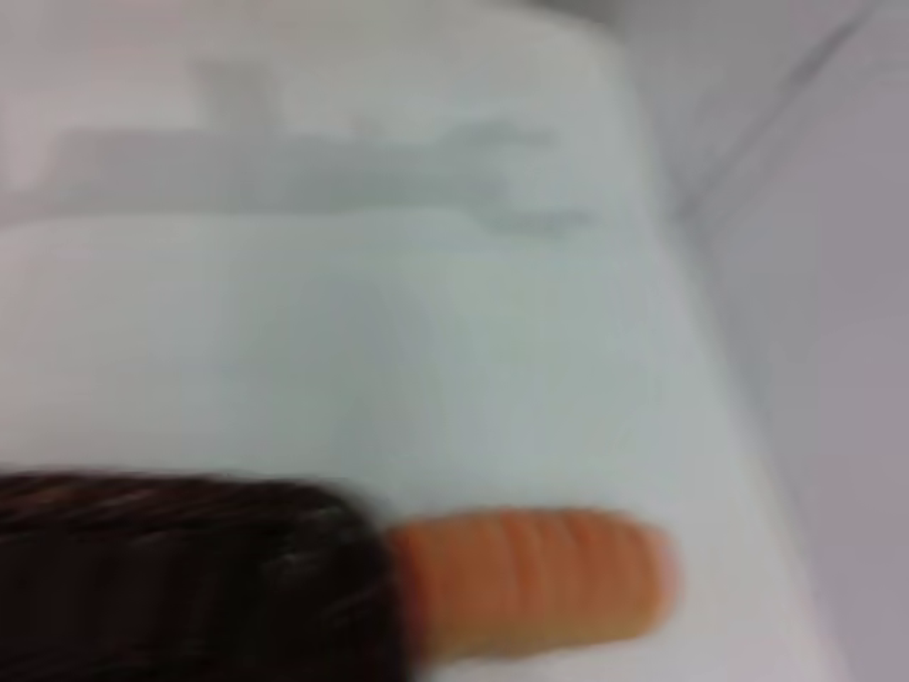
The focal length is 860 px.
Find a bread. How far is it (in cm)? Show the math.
Pixel: (539, 576)
Opposite edges: (527, 509), (545, 652)
Size in the image = √((545 - 527)² + (652 - 509)²) = 144 px
Physical size ≈ 5.9 cm
Depth = focal length · physical size / size in the image = 860 · 5.9 / 144 = 35.2 cm
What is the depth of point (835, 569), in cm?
46.5
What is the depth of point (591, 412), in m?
0.474
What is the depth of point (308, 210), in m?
0.470
